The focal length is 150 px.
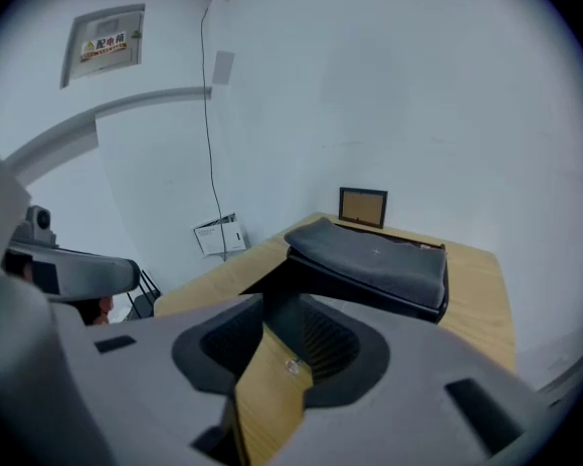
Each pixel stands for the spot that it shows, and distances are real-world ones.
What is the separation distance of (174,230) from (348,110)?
3.218ft

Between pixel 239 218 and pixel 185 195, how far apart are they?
38.2 centimetres

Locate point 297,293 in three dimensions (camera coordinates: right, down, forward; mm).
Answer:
(11, 112, 271)

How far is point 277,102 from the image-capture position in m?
0.475

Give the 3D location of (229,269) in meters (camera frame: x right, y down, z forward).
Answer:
(-0.153, 0.094, 0.358)

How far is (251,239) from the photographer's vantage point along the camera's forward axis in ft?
3.474

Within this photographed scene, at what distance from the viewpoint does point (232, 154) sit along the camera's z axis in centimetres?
80.0

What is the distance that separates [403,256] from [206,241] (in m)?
0.947

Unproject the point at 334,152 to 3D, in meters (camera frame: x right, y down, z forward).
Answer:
(0.139, -0.254, 0.436)

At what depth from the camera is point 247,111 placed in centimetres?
60.6

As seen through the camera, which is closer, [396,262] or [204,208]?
[396,262]

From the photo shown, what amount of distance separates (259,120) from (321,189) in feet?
1.453

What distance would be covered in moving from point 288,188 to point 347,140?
0.324 meters

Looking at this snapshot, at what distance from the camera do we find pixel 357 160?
398 mm

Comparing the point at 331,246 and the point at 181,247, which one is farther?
the point at 181,247

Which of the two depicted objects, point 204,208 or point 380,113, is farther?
point 204,208

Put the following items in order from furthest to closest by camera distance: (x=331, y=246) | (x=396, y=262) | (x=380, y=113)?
(x=380, y=113)
(x=331, y=246)
(x=396, y=262)

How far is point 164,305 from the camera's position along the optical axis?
25.9cm

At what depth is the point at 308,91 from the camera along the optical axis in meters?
0.381

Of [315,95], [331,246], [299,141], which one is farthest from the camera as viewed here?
[299,141]

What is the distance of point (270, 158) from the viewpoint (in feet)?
2.114

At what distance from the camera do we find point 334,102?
13.89 inches

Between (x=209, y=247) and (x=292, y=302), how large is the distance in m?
0.803
